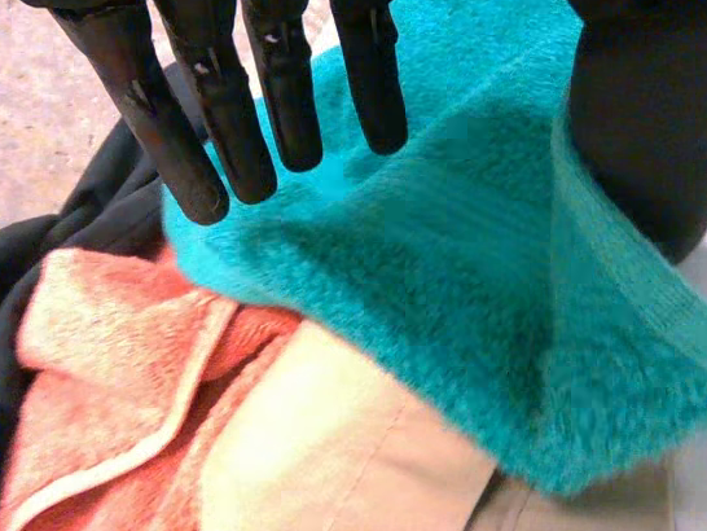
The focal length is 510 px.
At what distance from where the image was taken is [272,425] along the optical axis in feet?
0.542

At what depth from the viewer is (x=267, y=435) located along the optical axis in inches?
6.47

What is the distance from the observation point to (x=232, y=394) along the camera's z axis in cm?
19.5

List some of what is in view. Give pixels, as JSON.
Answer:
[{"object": "beige cloth", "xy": [339, 472]}]

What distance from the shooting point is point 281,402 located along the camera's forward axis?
168 millimetres
